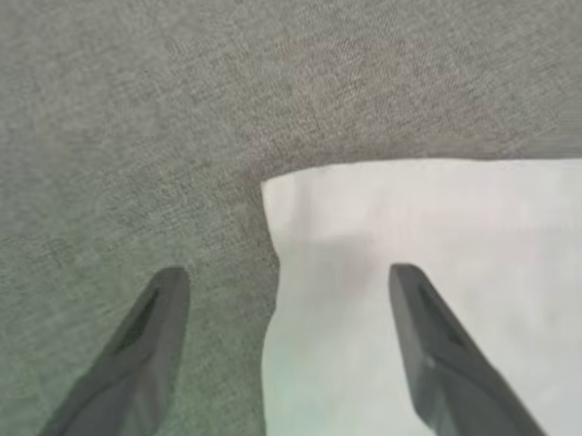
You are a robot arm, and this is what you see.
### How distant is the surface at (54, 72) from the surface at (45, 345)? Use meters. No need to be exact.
0.09

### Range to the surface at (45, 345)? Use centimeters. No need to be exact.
14

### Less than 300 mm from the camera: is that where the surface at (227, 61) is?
Yes.

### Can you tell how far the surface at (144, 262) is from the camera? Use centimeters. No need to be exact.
15

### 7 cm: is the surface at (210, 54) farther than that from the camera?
Yes.

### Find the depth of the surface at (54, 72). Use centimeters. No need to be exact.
16

